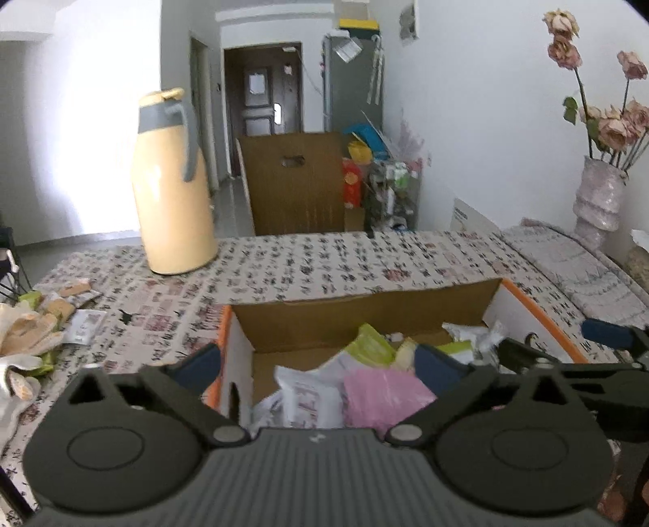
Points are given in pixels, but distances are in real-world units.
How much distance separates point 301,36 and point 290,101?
1.073 meters

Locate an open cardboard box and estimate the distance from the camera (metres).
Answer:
(365,324), 0.323 metres

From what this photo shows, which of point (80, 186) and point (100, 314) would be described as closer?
point (100, 314)

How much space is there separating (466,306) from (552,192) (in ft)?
2.518

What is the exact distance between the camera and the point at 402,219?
2.053 metres

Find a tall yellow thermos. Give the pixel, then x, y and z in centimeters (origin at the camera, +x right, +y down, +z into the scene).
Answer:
[170,195], at (-23.2, -11.9, 42.4)

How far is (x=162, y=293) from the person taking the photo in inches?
16.85

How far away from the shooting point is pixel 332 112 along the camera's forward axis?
2627 millimetres

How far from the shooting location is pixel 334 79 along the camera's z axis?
245.4 cm

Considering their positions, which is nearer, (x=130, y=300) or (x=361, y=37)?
(x=130, y=300)

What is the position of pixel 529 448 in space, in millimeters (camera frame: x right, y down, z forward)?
(45, 38, 44)

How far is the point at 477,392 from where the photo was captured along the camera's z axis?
0.237 ft

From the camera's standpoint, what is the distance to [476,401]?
7.0cm

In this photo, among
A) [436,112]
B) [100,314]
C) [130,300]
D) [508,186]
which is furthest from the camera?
[436,112]

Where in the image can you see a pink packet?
(385, 395)

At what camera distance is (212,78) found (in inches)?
129.11

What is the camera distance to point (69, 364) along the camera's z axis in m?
0.281

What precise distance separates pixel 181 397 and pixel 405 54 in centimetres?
249.7

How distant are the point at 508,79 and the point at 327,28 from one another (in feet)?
12.669

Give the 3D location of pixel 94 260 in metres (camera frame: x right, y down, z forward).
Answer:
(-0.497, -0.024, 0.538)
